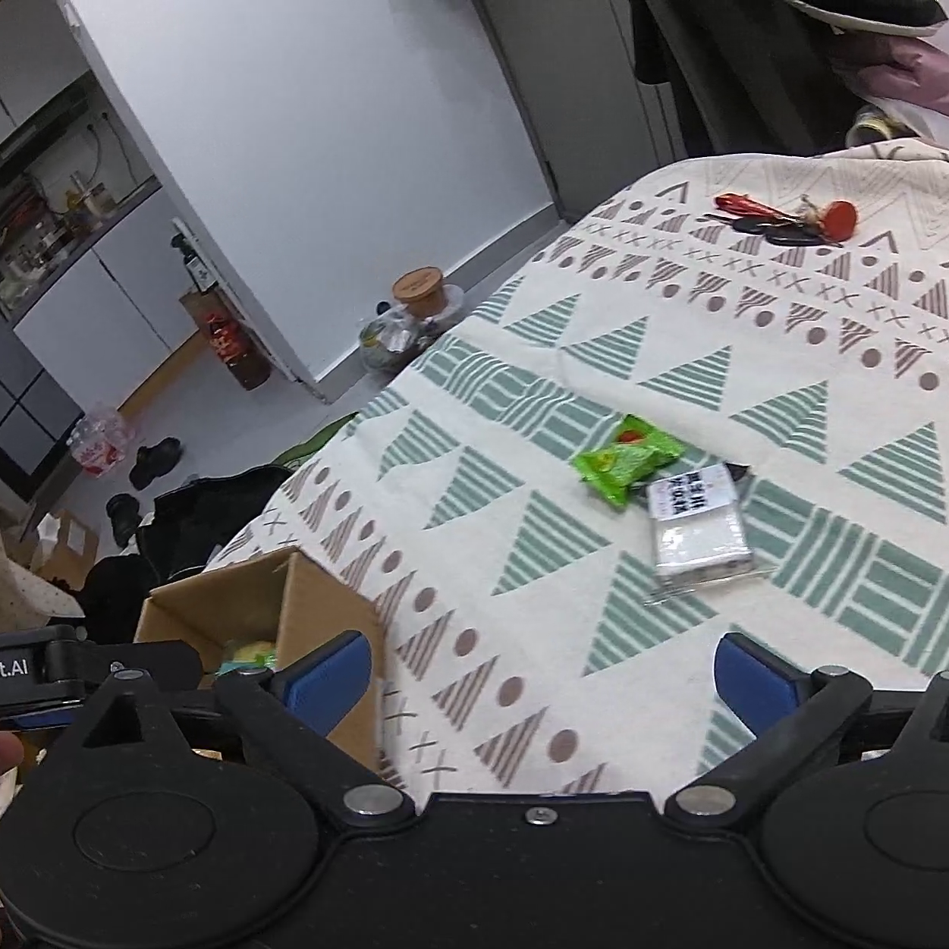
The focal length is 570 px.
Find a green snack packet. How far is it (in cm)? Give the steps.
Location: (640, 447)
Edges: (593, 487), (657, 428)
Span in pixels = √((657 - 593)² + (487 - 428)²) = 87 px
Real span ≈ 5.8 cm
Depth = focal length · real span / span in pixels = 570 · 5.8 / 87 = 38.0 cm
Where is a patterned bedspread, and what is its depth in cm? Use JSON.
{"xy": [923, 391], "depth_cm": 31.3}
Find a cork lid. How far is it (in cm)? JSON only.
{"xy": [421, 282], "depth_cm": 135.3}
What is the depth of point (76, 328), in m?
1.728
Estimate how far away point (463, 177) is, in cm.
140.7
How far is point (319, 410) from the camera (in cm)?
145.8
